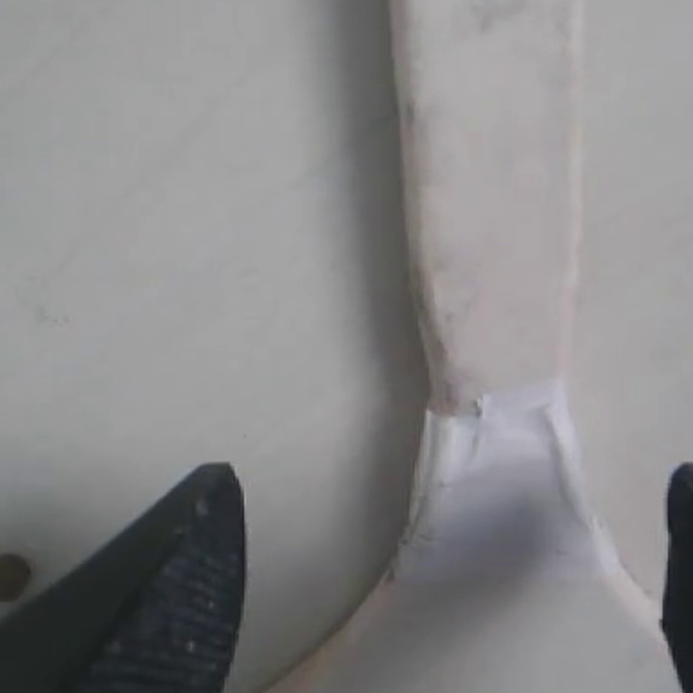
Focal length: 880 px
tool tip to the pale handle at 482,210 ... 4.5 centimeters
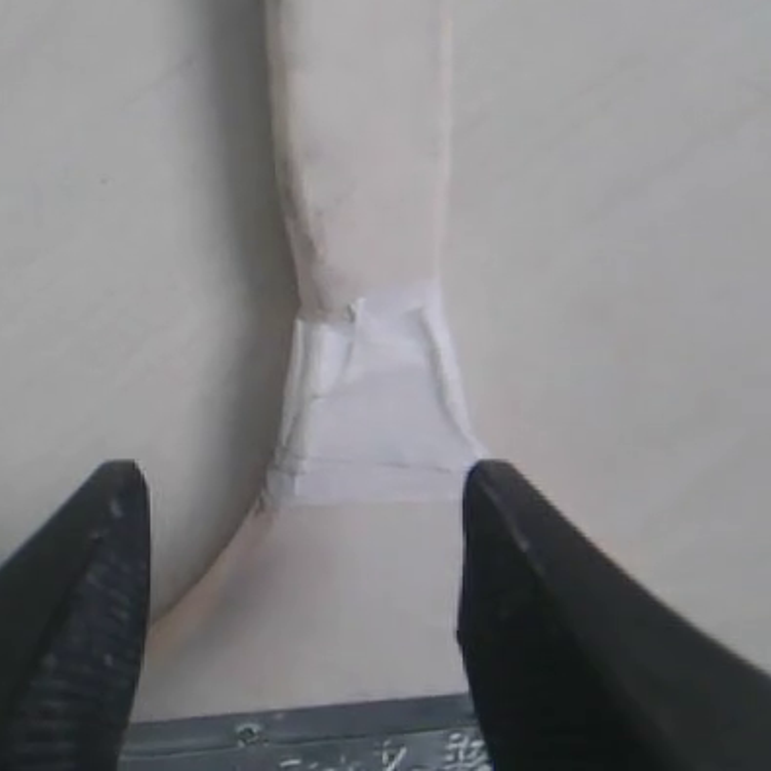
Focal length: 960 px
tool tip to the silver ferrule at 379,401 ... 2.9 centimeters
